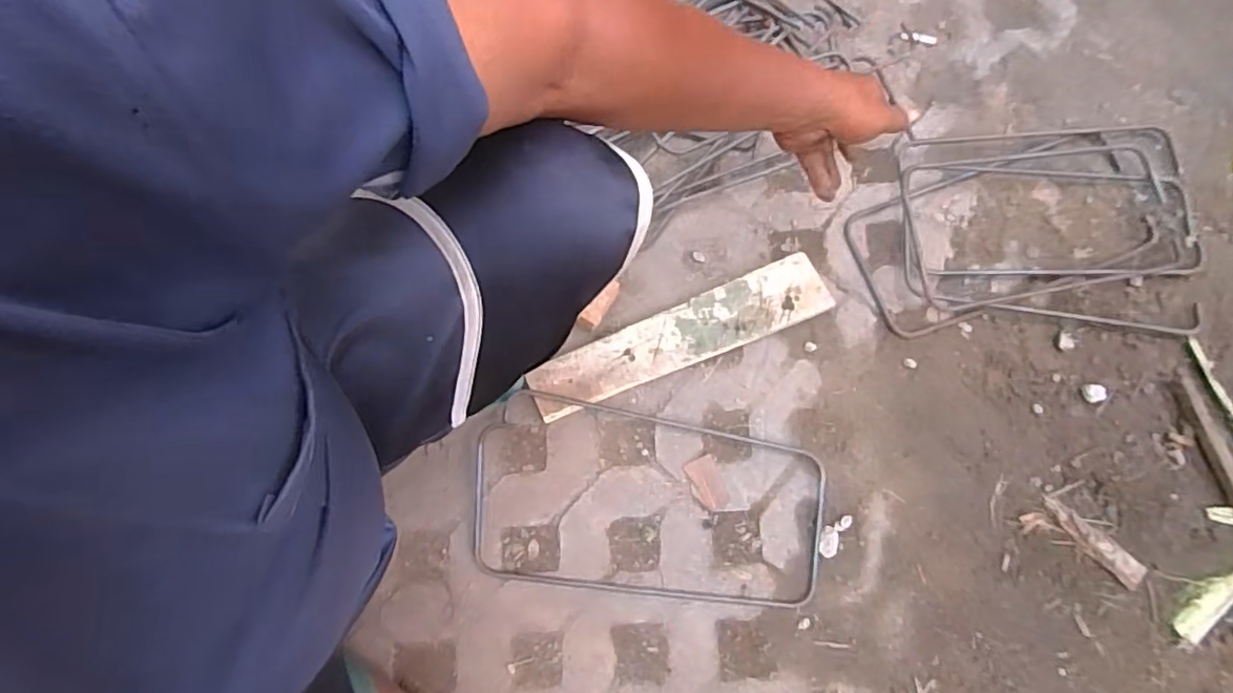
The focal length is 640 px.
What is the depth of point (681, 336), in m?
0.71
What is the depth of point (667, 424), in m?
0.67
